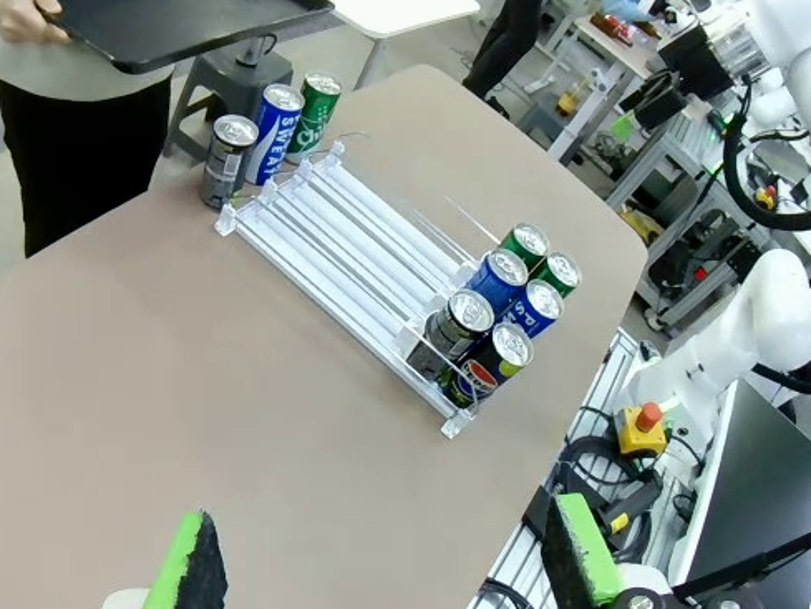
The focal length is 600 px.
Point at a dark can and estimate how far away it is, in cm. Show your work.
Position in the image: (463, 321)
Edge pixels: (430, 315), (465, 350)
Apparent size = √((465 - 430)² + (350 - 315)²) = 49 px
True size ≈ 5.3 cm
Depth = focal length · true size / apparent size = 600 · 5.3 / 49 = 64.9 cm
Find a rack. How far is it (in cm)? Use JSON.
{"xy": [378, 267], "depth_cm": 76.4}
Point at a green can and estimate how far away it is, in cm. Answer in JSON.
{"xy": [320, 88], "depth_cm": 72.7}
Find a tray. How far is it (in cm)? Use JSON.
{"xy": [150, 9], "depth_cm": 62.3}
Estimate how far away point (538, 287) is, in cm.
64.3
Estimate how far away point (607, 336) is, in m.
0.878
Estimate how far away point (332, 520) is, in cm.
57.6
